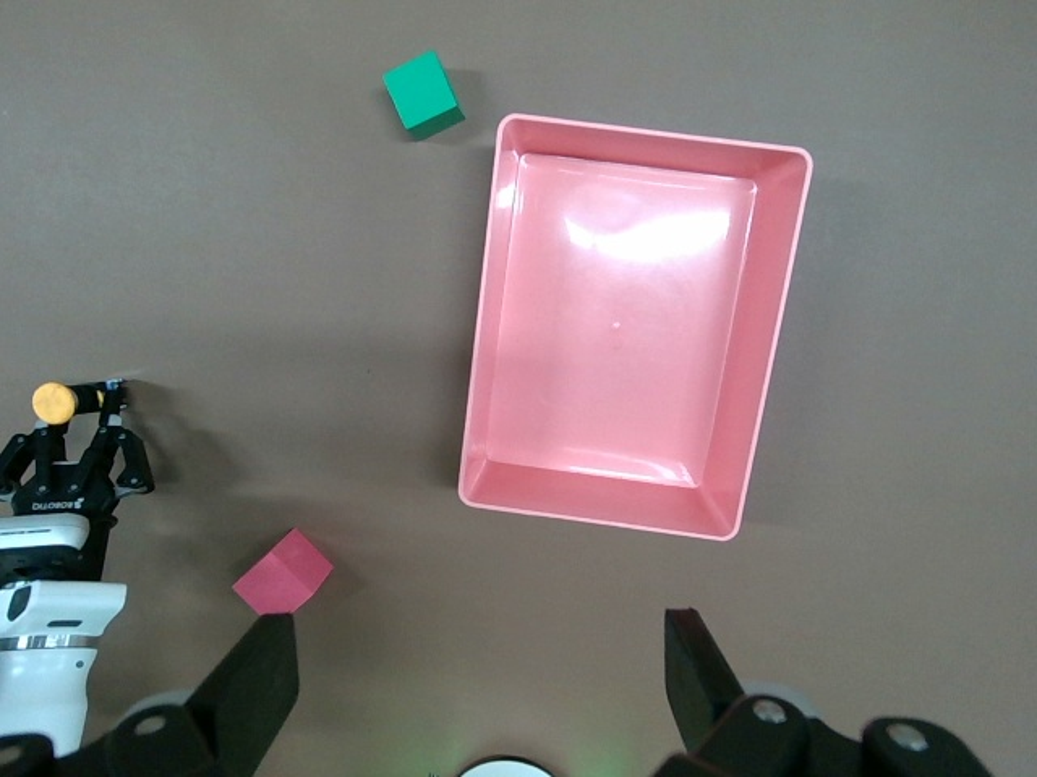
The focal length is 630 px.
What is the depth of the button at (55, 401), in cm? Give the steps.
Actual span ≈ 3.4 cm
Edges: (43, 420), (65, 386)
Apparent span = √((65 - 43)² + (420 - 386)²) = 40 px
Distance = focal length × actual span / apparent span = 630 × 3.4 / 40 = 53.5 cm
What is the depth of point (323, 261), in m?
0.607
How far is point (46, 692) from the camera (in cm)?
47.0
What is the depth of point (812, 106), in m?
0.549
